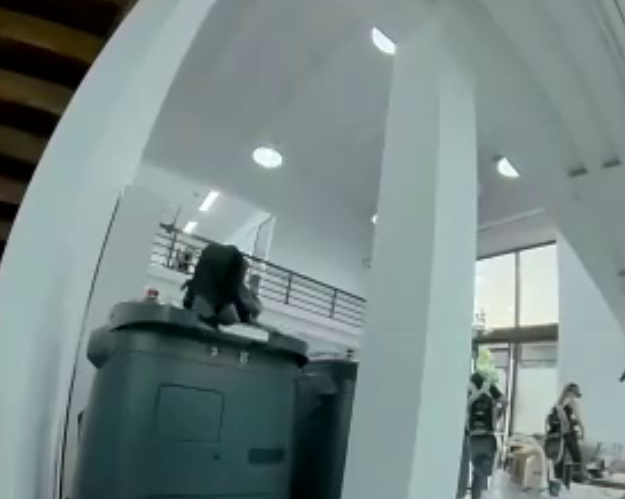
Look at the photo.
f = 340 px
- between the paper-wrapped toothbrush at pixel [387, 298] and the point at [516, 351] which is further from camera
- I can't see the paper-wrapped toothbrush here.
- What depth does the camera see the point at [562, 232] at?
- 8.0ft
